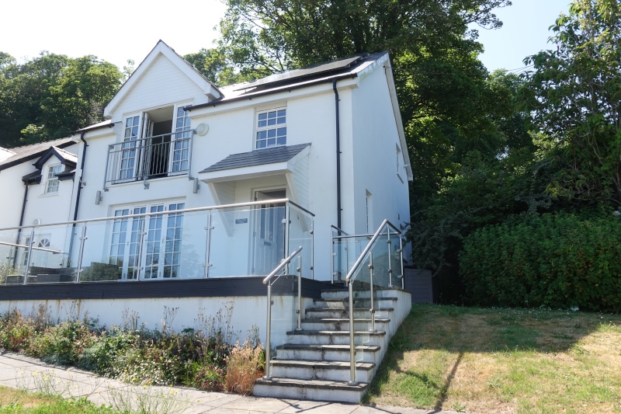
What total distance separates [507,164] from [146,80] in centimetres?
1390

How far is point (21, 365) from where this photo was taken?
8.77 metres

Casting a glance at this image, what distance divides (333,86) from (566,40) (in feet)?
26.6

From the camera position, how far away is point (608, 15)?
48.0 ft

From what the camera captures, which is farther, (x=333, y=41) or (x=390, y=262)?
(x=333, y=41)

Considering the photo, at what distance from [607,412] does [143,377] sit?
22.0ft

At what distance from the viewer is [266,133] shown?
45.9 feet

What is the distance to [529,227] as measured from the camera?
500 inches

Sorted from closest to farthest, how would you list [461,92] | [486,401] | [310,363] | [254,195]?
[486,401], [310,363], [254,195], [461,92]

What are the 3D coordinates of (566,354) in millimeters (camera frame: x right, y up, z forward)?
(4037, -2328, 7367)

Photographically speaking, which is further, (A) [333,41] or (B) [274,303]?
(A) [333,41]

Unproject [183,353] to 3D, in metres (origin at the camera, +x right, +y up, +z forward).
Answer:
(-2.26, -2.60, 8.31)

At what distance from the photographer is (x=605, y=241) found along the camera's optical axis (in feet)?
36.4

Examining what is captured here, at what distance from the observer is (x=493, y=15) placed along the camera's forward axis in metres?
26.9

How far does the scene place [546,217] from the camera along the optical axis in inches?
513

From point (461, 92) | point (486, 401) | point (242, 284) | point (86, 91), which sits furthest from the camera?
point (86, 91)

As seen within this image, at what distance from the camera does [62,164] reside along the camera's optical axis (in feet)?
66.5

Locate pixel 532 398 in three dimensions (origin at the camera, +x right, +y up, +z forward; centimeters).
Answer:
(281, -242, 591)

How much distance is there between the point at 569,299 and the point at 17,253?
14086 millimetres

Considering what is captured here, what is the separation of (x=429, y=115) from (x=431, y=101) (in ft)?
5.86

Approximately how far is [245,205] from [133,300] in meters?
3.21

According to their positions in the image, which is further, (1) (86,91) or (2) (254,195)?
(1) (86,91)

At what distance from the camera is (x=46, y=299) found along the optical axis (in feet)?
36.3
